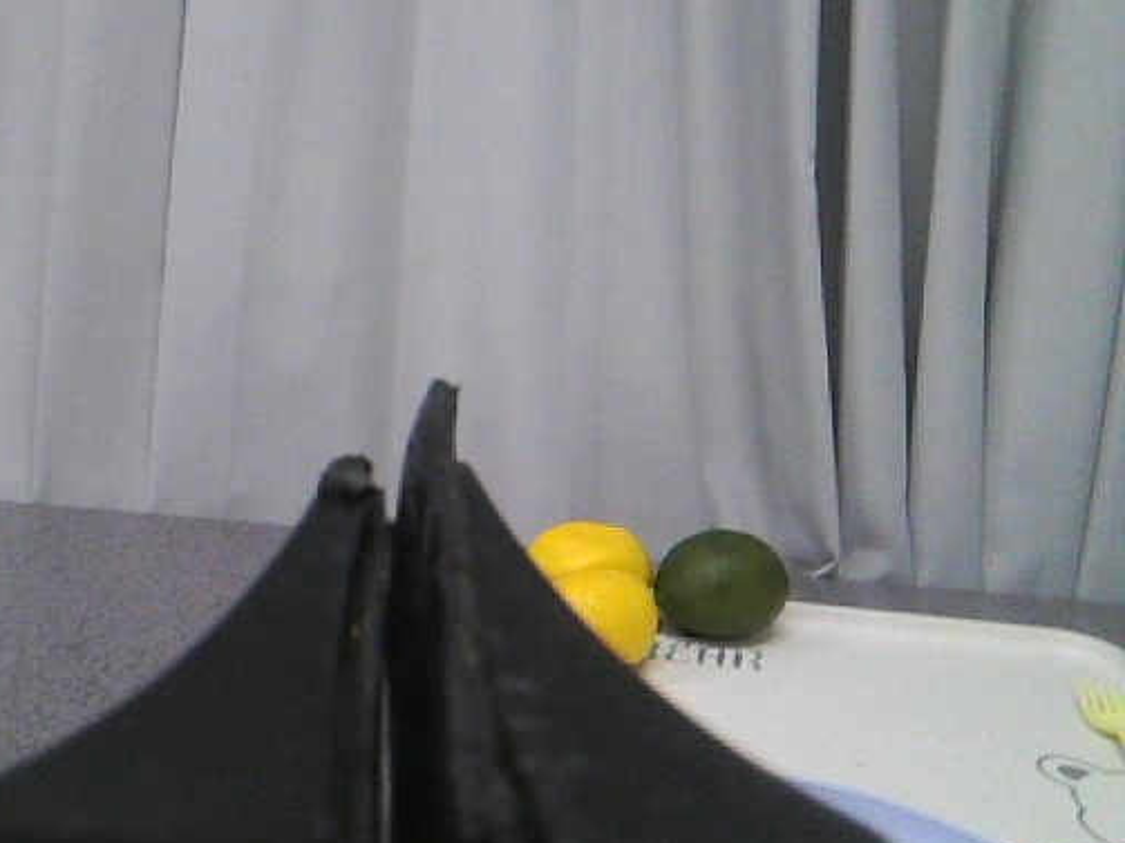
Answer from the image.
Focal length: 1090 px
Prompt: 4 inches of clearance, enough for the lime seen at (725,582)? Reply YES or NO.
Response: YES

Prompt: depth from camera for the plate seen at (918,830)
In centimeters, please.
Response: 45.2 centimeters

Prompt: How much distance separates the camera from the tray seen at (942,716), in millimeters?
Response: 612 millimeters

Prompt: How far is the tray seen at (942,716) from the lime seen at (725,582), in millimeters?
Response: 131 millimeters

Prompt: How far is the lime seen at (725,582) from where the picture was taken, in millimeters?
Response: 667 millimeters

